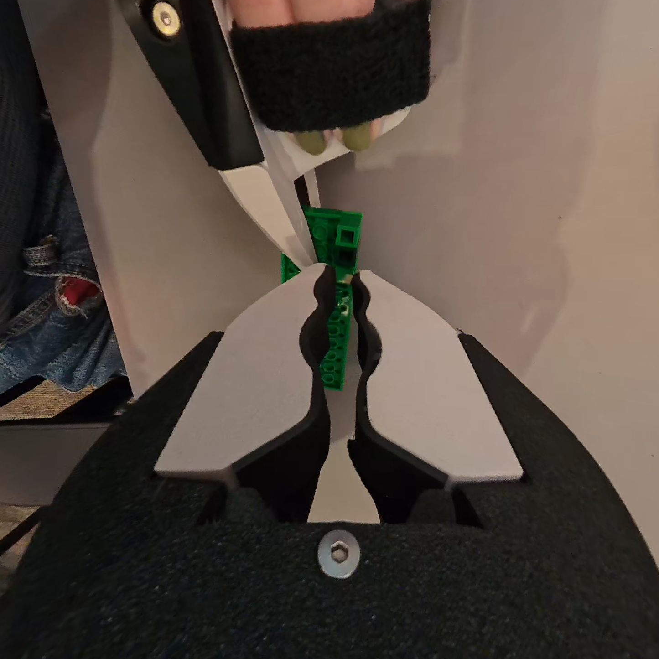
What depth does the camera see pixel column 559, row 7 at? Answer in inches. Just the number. 5.1
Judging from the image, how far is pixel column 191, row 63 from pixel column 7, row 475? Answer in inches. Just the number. 19.6
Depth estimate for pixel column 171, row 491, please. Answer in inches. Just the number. 2.5
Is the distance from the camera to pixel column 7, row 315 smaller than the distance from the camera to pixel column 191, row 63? No
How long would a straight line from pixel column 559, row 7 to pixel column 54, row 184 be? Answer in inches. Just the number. 11.6
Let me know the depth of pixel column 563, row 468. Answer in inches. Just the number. 2.6
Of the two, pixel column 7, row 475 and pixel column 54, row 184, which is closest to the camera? pixel column 54, row 184
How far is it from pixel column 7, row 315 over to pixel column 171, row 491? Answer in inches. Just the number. 11.4
